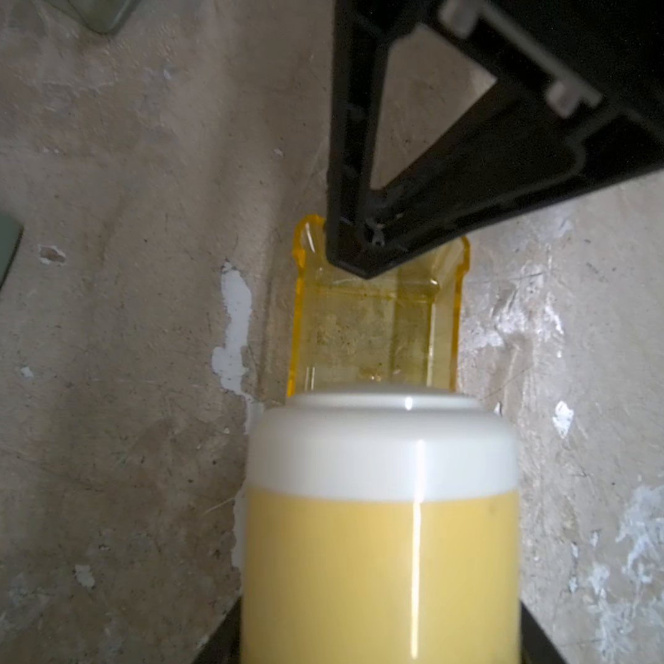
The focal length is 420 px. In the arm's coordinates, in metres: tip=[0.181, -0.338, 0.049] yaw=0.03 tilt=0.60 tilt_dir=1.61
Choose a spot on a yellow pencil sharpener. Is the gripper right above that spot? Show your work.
Yellow pencil sharpener: at (380, 549)
Where the gripper would land: (384, 549)
Gap right in the picture: about 0.000 m
Gap up in the picture: about 0.020 m
Picture right, in the arm's axes = (cos(yaw), sin(yaw)) = (cos(0.03), sin(0.03)) = (1.000, 0.030)
Picture up, in the arm's axes = (-sin(yaw), cos(yaw)) = (-0.030, 1.000)
Move = gap right * picture right + gap up * picture up = 0.000 * (1.000, 0.030) + 0.020 * (-0.030, 1.000) = (-0.001, 0.020) m
New position = tip + move = (0.181, -0.338) + (-0.001, 0.020) = (0.180, -0.318) m
Distance to move = sqrt((-0.001)^2 + 0.020^2) = 0.02002 m
Lined up (within 0.02 m)? 0.02002 >= 0.02, so no
